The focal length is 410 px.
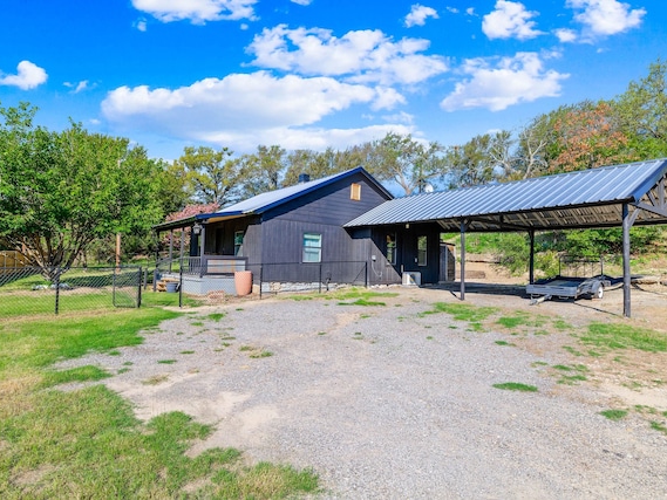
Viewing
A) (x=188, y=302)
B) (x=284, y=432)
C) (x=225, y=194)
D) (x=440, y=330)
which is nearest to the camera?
(x=284, y=432)

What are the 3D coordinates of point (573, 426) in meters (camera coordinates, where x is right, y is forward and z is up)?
(2.23, 3.81, -1.64)

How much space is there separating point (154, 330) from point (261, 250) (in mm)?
7734

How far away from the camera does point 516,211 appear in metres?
11.7

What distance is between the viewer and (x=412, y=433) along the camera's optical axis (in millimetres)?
3655

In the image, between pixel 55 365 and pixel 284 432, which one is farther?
pixel 55 365

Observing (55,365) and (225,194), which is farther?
(225,194)

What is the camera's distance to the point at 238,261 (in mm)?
15660

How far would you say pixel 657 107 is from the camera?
2540 cm

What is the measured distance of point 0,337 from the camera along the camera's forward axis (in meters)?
7.02

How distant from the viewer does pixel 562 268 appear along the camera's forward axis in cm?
2216

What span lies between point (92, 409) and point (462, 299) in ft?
36.3

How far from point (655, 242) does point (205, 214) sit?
76.6 ft

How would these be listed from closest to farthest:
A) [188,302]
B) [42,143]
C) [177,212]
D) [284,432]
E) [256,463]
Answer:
[256,463] < [284,432] < [188,302] < [42,143] < [177,212]

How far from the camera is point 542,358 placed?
245 inches

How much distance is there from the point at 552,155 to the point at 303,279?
24.9m

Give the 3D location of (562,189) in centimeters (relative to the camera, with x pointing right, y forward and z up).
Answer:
(676, 1215, 180)

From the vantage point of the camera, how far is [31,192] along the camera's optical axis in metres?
14.3

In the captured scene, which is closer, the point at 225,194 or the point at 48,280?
the point at 48,280

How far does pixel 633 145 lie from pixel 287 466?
2725 cm

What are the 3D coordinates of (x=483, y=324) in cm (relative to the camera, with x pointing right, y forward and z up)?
(327, 895, -163)

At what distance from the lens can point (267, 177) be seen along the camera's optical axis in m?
45.0

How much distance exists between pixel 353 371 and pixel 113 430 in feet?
9.70
